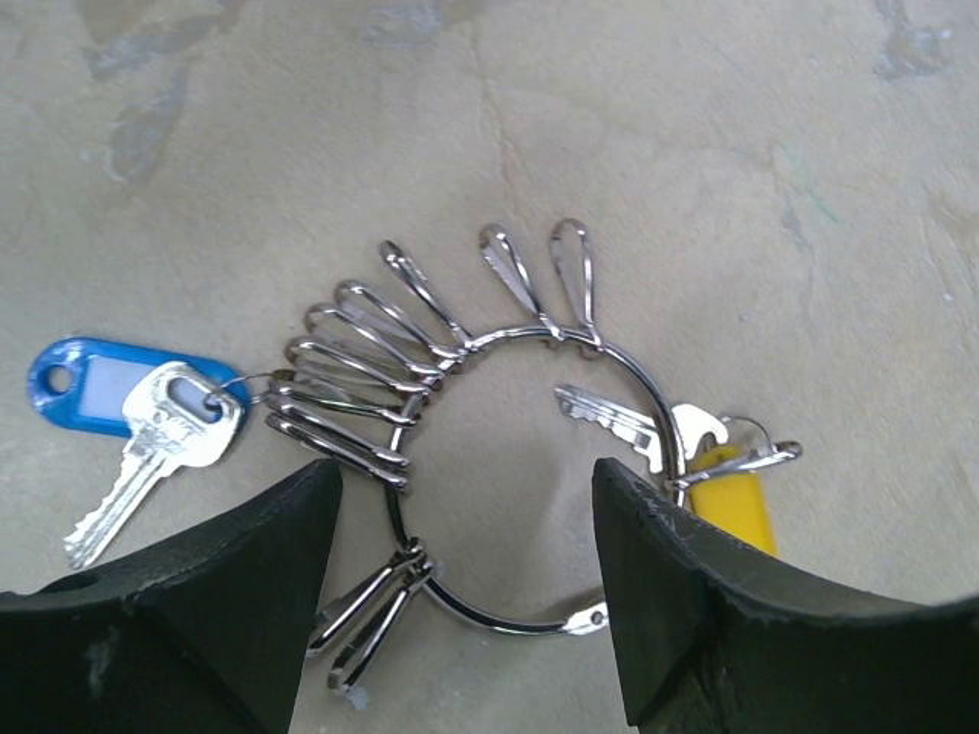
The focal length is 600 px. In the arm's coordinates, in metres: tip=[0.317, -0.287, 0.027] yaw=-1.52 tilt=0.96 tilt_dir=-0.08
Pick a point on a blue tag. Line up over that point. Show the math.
Blue tag: pixel (80, 381)
Where the gripper would land: (457, 470)
Gap right in the picture ≈ -0.091 m
Gap up in the picture ≈ 0.021 m
Picture right, in the arm's axes = (cos(yaw), sin(yaw)) = (cos(-1.52), sin(-1.52)) = (0.051, -0.999)
Picture up, in the arm's axes = (-sin(yaw), cos(yaw)) = (0.999, 0.051)
Move = gap right · picture right + gap up · picture up = -0.091 · (0.051, -0.999) + 0.021 · (0.999, 0.051) = (0.016, 0.092) m
New position = tip + move = (0.317, -0.287) + (0.016, 0.092) = (0.333, -0.195) m
Length of the move = √(0.016² + 0.092²) = 0.093 m
Lined up before moving (within 0.02 m)? 0.093 ≥ 0.02, so no
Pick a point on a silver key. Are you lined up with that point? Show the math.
Silver key: pixel (172, 439)
Where the gripper would land: (457, 470)
Gap right in the picture ≈ -0.071 m
Gap up in the picture ≈ 0.008 m
Picture right, in the arm's axes = (cos(yaw), sin(yaw)) = (cos(-1.52), sin(-1.52)) = (0.051, -0.999)
Picture up, in the arm's axes = (-sin(yaw), cos(yaw)) = (0.999, 0.051)
Move = gap right · picture right + gap up · picture up = -0.071 · (0.051, -0.999) + 0.008 · (0.999, 0.051) = (0.004, 0.071) m
New position = tip + move = (0.317, -0.287) + (0.004, 0.071) = (0.321, -0.216) m
Length of the move = √(0.004² + 0.071²) = 0.071 m
Lined up (within 0.02 m)? 0.071 ≥ 0.02, so no
